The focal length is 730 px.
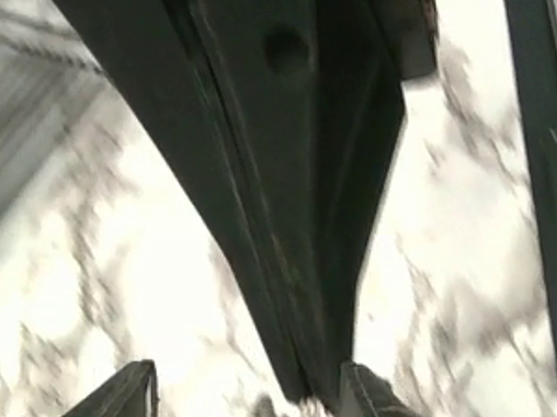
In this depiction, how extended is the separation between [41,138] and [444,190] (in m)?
0.330

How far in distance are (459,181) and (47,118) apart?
344 mm

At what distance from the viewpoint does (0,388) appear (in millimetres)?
485

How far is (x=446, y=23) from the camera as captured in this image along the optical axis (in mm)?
587

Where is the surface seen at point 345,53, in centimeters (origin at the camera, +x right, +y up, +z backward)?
(1.4, 3.2, -15.7)

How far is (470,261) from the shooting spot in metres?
0.465

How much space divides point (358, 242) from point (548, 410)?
0.282 metres

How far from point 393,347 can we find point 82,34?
1.141ft

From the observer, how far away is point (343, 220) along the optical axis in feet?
0.544

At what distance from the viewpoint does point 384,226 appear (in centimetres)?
49.4

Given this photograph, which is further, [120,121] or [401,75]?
[120,121]

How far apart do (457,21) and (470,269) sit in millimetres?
222

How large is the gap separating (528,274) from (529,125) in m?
0.120

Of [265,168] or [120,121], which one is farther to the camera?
[120,121]

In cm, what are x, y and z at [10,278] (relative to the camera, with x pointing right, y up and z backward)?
(-19.9, -5.2, -53.8)

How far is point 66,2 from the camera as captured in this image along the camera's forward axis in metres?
0.128

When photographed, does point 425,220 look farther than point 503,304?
Yes

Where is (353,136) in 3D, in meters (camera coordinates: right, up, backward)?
(0.016, 0.015, -0.164)

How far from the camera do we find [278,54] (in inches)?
5.16

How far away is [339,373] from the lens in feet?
0.520

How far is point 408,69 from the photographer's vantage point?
18.1 cm

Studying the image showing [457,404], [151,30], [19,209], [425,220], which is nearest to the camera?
[151,30]

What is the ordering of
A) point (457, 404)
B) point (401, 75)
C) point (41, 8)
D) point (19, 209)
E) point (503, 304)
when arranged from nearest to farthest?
1. point (401, 75)
2. point (457, 404)
3. point (503, 304)
4. point (19, 209)
5. point (41, 8)
